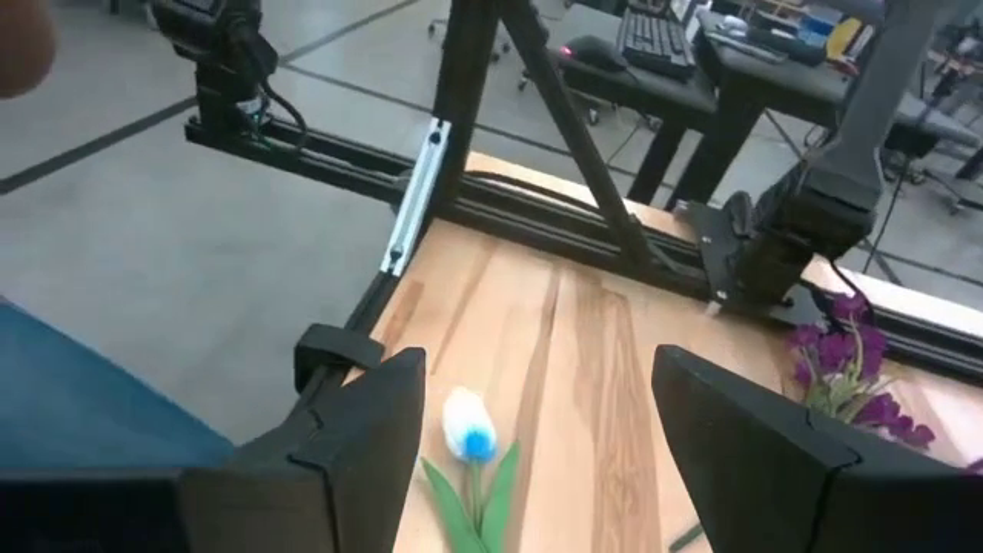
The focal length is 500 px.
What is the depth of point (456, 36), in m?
0.418
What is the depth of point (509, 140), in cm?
277.4
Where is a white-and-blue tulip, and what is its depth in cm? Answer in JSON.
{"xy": [469, 429], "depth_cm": 32.4}
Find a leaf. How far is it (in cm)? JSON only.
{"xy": [449, 506], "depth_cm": 29.9}
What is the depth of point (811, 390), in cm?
45.0
